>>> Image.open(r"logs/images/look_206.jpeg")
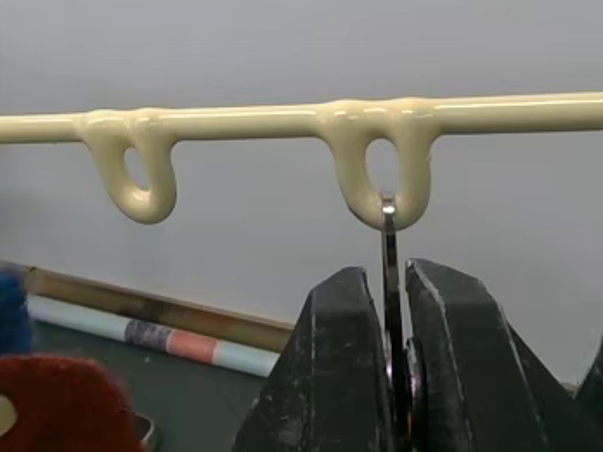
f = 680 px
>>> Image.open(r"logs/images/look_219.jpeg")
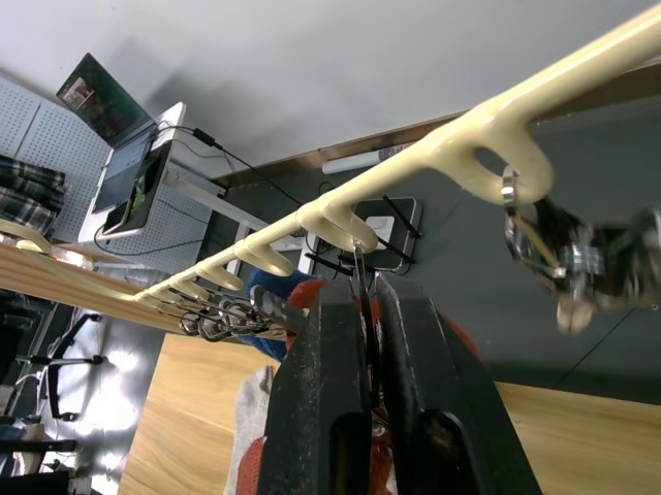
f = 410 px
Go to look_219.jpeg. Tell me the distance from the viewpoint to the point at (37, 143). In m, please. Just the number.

1.502

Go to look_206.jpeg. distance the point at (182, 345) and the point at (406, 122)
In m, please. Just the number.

1.100

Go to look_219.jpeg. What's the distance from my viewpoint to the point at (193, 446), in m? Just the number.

0.521

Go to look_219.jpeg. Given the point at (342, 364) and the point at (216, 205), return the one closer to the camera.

point at (342, 364)

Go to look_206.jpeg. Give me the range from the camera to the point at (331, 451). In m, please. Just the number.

0.063

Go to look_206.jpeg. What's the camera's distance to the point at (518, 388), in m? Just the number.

0.069

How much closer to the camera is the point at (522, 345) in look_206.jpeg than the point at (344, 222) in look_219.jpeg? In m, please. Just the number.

0.027

